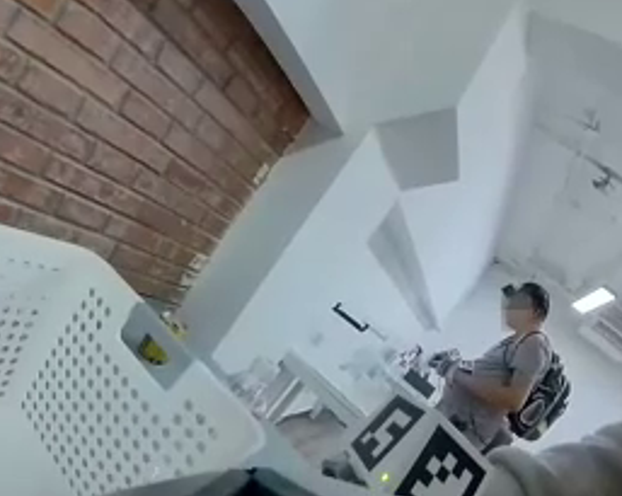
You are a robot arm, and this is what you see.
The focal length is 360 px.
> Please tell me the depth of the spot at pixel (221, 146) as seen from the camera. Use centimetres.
88.8 cm
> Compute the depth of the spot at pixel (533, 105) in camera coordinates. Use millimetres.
2717 mm
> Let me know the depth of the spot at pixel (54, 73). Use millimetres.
506 mm
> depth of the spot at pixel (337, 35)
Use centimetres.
78.7 cm
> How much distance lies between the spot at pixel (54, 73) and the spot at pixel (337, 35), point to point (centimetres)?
59.2 cm
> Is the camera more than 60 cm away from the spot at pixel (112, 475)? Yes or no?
no
